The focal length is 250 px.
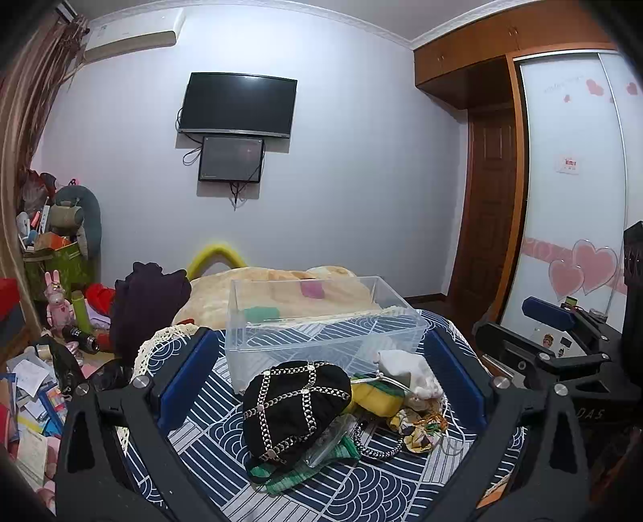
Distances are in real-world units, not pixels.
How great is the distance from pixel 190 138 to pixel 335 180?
104.5 centimetres

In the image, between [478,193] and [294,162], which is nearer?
[294,162]

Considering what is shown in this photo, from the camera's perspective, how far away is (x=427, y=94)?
1.75 metres

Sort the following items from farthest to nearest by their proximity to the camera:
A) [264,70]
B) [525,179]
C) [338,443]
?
[264,70], [525,179], [338,443]

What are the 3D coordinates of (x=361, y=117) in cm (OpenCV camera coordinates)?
(29.4, -107.1, 161.7)

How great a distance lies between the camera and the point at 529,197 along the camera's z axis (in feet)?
3.23

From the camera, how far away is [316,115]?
150.8 centimetres

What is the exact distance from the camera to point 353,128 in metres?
1.62

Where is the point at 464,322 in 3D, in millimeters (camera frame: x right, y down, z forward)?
(1325, 582, 1965)

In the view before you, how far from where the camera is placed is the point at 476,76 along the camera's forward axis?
1.21 metres

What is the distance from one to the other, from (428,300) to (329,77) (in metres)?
2.23

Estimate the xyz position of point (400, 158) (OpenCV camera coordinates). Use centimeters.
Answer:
(64.4, -83.0, 182.2)

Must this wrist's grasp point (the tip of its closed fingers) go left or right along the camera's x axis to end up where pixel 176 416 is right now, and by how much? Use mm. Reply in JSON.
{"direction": "left", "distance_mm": 53}

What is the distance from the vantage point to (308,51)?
133.4 cm

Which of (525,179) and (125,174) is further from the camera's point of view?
(125,174)

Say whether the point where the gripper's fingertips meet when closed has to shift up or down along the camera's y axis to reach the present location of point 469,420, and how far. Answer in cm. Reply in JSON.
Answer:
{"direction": "down", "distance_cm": 2.4}

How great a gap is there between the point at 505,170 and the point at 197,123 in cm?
238.3

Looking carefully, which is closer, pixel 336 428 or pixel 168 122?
pixel 336 428

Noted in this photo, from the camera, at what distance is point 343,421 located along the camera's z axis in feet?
0.68

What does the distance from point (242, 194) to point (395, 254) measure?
131.8cm

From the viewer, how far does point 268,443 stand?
6.51 inches

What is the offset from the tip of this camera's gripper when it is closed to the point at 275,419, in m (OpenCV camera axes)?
(-0.040, 0.104, 0.049)

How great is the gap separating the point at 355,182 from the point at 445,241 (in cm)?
115.5

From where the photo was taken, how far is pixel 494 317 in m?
1.18

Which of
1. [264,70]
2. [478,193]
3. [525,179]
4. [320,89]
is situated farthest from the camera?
[478,193]

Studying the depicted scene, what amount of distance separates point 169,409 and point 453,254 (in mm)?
2587

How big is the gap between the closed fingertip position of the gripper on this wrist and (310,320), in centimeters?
29.8
